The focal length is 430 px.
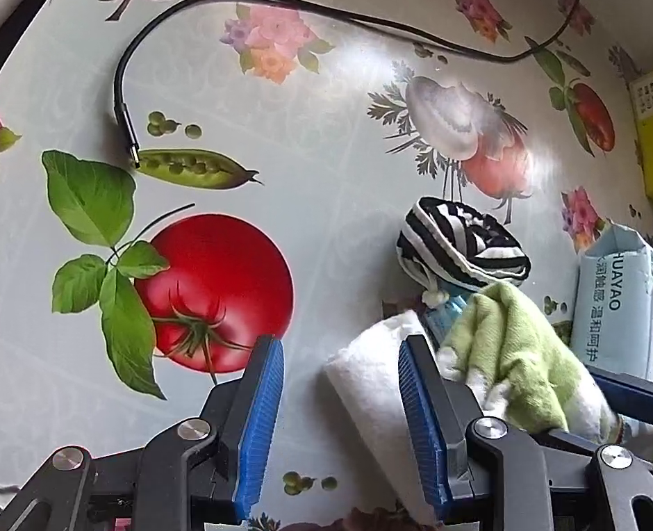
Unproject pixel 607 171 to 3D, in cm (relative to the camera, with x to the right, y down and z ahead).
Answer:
(24.7, -7.9, 31.0)

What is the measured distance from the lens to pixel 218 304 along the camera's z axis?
0.178 m

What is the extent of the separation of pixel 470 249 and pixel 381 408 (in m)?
0.084

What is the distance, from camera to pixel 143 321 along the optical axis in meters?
0.166

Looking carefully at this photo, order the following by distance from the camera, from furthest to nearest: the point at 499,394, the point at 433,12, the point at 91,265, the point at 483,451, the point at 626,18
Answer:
the point at 626,18 > the point at 433,12 > the point at 91,265 > the point at 499,394 > the point at 483,451

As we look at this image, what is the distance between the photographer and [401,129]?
22.7 cm

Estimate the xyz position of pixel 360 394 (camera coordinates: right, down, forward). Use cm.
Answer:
(1.5, 5.6, 17.8)

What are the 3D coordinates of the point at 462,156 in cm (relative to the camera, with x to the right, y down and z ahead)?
(8.1, -6.4, 24.1)

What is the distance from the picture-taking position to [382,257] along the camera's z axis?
21.0 centimetres

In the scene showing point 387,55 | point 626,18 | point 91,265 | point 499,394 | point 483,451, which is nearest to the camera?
point 483,451

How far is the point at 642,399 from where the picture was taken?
0.148m

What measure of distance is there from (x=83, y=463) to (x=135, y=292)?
4.20 inches

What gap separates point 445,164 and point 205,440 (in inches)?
8.03

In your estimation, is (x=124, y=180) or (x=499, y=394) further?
(x=124, y=180)

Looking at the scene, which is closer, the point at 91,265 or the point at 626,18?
the point at 91,265

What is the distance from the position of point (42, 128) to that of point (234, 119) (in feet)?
0.302

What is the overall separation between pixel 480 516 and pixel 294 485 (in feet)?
0.429

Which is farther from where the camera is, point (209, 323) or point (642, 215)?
point (642, 215)

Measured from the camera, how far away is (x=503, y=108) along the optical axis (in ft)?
0.868

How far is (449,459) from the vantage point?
72mm

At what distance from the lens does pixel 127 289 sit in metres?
0.165

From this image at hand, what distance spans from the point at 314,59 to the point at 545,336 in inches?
7.05

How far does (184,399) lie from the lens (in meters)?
0.167
